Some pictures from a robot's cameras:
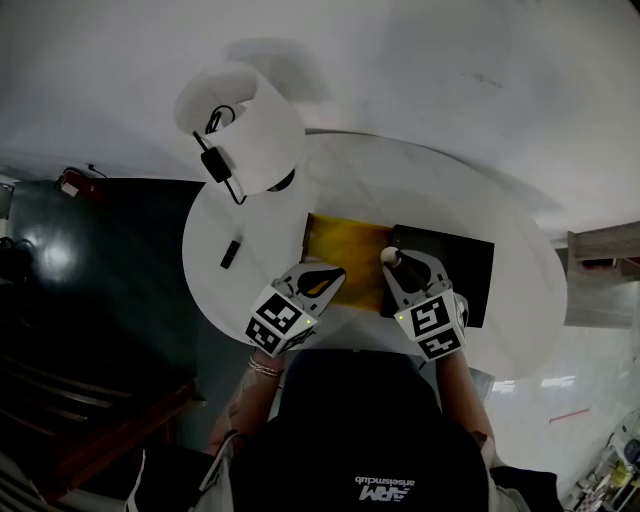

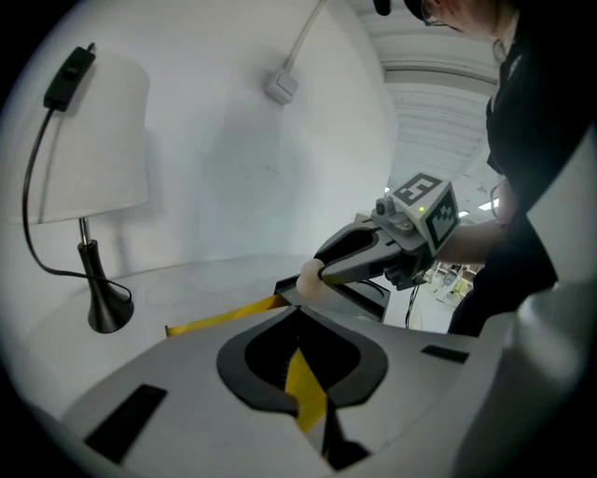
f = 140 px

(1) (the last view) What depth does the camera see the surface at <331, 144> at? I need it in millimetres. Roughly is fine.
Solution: 603 mm.
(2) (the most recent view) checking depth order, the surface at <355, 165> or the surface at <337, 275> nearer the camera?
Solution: The surface at <337, 275>.
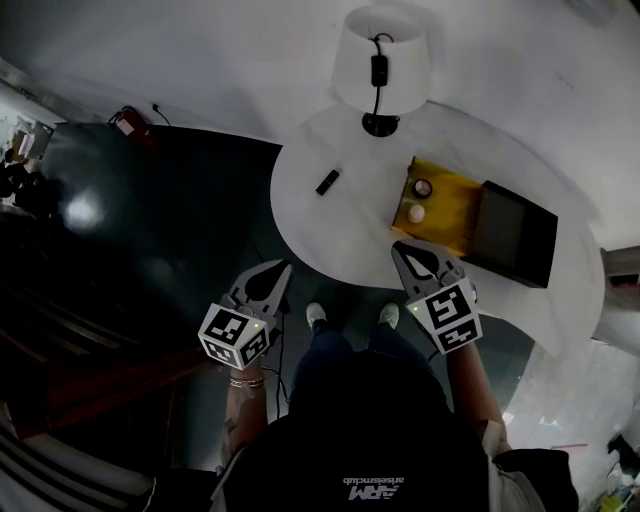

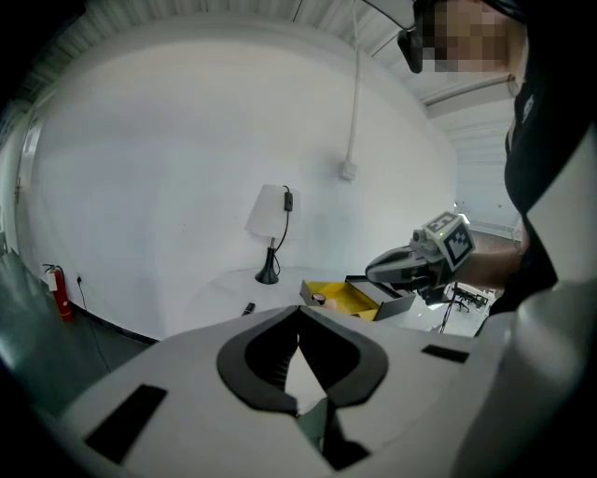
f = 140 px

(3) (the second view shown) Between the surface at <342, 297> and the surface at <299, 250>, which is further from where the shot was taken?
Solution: The surface at <299, 250>.
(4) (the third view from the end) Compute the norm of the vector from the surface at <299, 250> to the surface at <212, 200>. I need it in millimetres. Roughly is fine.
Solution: 488 mm.
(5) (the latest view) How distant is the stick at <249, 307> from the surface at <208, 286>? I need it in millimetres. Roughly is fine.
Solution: 187 mm.
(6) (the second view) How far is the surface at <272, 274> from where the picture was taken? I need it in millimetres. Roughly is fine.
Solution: 433 mm.
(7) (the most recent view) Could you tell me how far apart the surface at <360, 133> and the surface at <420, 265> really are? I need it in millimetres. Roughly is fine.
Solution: 896 mm.
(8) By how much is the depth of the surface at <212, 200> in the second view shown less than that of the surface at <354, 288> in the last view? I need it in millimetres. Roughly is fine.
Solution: 179 mm.
